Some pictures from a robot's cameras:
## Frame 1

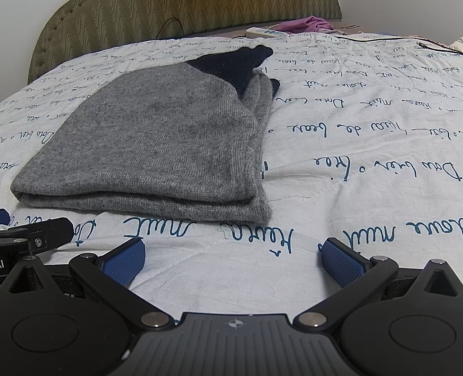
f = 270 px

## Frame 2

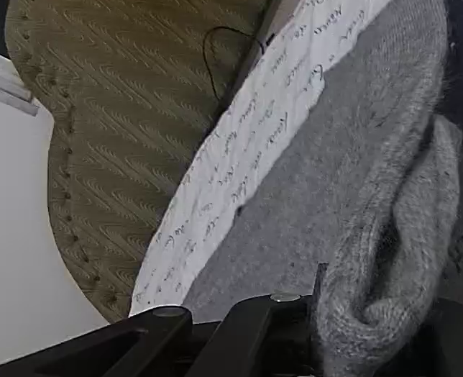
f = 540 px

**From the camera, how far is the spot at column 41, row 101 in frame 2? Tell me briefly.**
Depth: 109.2cm.

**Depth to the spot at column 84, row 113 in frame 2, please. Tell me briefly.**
109.7cm.

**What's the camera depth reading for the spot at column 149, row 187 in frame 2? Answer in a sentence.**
It's roughly 112.0cm from the lens.

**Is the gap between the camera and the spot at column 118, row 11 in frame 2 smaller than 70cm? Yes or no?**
No

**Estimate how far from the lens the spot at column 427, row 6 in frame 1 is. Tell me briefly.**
Roughly 110.7cm.

